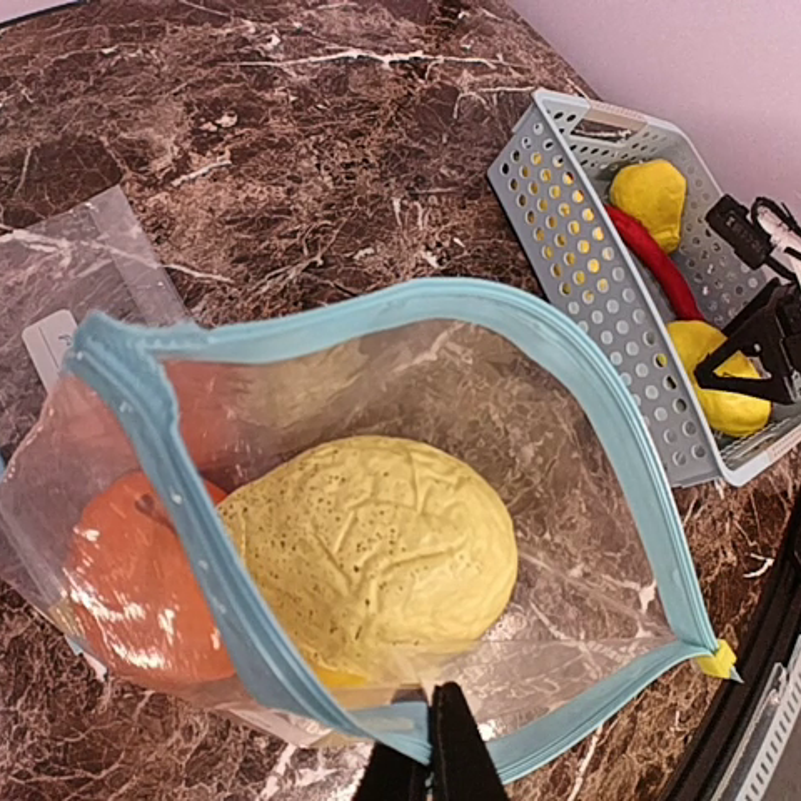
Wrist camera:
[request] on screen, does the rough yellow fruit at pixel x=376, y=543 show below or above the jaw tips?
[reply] Above.
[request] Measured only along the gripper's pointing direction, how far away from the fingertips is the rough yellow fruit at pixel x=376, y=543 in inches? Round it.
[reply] 2 inches.
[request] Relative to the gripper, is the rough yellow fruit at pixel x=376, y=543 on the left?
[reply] Yes.
